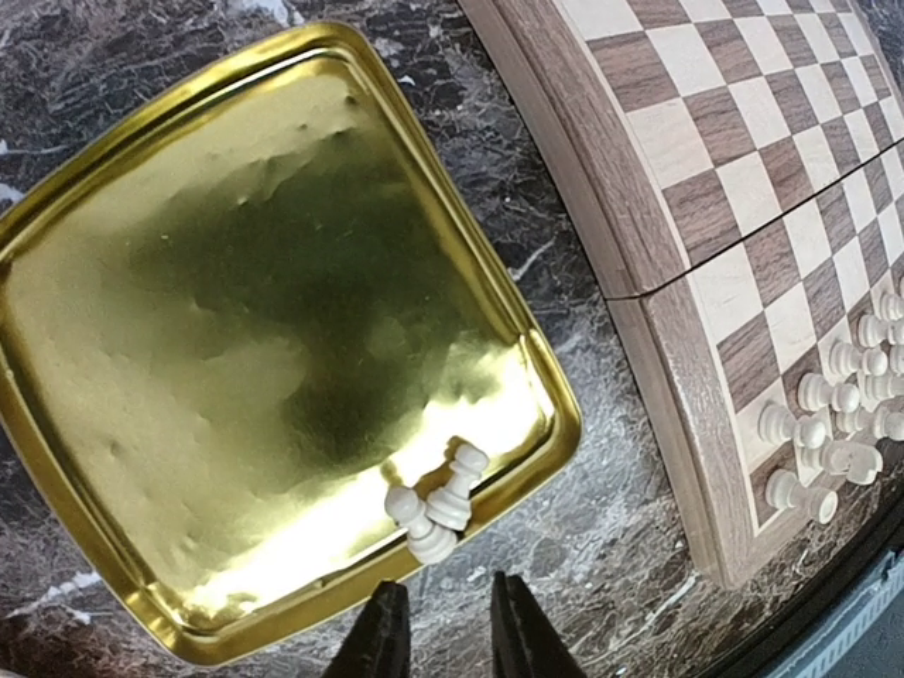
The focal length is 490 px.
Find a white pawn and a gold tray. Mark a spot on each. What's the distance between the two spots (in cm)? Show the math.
White pawn: pixel (449, 500), depth ≈ 15.0 cm
Gold tray: pixel (262, 311), depth ≈ 14.7 cm
Offset across the image ≈ 8.5 cm
Depth offset = 15.0 - 14.7 = 0.3 cm
Distance = sqrt(offset across the image^2 + depth offset^2) = sqrt(8.5^2 + 0.3^2) = 8.5 cm
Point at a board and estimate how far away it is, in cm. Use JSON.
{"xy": [721, 137], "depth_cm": 15.4}
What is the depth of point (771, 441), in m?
0.158
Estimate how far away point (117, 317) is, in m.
0.137
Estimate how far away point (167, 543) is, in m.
0.143
